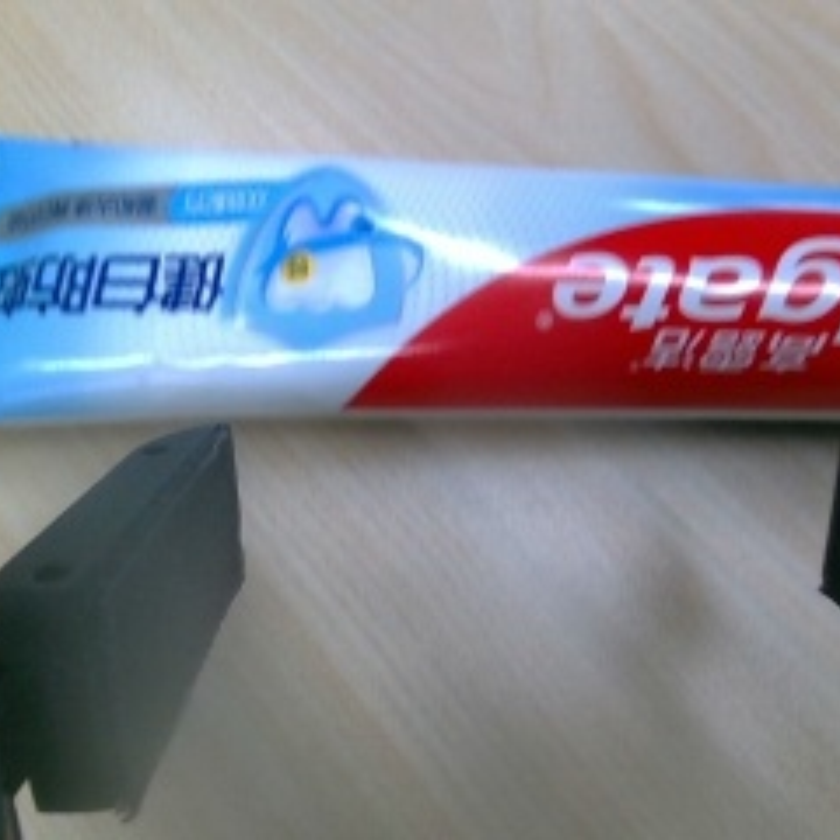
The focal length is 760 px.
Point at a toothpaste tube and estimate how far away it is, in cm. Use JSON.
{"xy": [134, 285], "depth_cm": 12.1}
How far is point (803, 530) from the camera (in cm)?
13.7
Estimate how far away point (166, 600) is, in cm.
7.5
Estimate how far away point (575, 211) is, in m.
0.12
